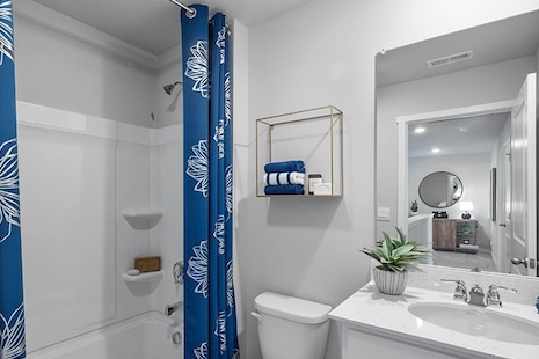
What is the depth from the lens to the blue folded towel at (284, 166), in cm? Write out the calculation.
Edges: (263, 166), (305, 166)
Actual size parallel to the image plane ≈ 23.2 cm
Apparent size = 305 - 263 = 42 px
Focal length ≈ 300 px
Distance from the camera = focal length · actual size / apparent size = 300 · 23.2 / 42 = 165.7 cm
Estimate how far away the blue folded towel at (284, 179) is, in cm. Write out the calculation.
Edges: (263, 179), (305, 178)
Actual size parallel to the image plane ≈ 23.5 cm
Apparent size = √((305 - 263)² + (179 - 178)²) = 42 px
Distance from the camera = focal length · actual size / apparent size = 300 · 23.5 / 42 = 167.9 cm
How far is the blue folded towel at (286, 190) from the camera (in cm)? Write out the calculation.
Edges: (263, 189), (304, 189)
Actual size parallel to the image plane ≈ 22.9 cm
Apparent size = 304 - 263 = 41 px
Distance from the camera = focal length · actual size / apparent size = 300 · 22.9 / 41 = 167.6 cm
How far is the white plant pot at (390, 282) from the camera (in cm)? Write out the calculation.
Edges: (373, 277), (407, 277)
Actual size parallel to the image plane ≈ 15.5 cm
Apparent size = 407 - 373 = 34 px
Distance from the camera = focal length · actual size / apparent size = 300 · 15.5 / 34 = 136.8 cm
